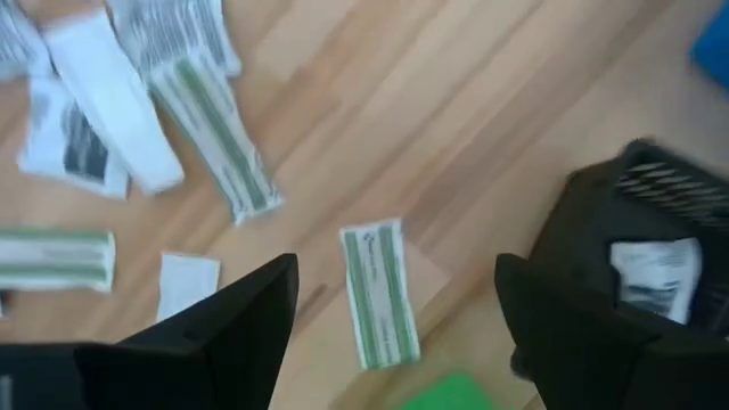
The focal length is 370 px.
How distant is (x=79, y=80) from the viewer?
0.179 m

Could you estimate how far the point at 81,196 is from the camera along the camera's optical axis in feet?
0.630

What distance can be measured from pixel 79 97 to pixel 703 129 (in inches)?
12.92

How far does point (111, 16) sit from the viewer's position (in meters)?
0.175

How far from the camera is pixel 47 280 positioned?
195mm

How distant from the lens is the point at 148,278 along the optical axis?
201 millimetres

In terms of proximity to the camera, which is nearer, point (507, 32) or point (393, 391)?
point (507, 32)

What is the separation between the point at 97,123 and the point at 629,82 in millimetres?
276

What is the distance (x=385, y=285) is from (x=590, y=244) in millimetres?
118

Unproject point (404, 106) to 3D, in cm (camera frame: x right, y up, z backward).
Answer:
(1.9, 5.3, -19.1)

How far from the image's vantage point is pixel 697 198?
0.557 ft

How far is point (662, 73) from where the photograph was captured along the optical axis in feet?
0.637

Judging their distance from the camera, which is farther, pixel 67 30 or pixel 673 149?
pixel 673 149

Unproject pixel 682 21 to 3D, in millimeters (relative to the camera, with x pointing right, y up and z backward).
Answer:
(164, 97, -190)

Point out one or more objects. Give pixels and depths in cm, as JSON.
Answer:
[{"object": "black bin", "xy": [622, 246], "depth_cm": 20.5}]

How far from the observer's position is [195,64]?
7.06 inches

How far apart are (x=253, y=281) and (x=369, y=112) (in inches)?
5.07

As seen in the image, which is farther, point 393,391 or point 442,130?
point 393,391
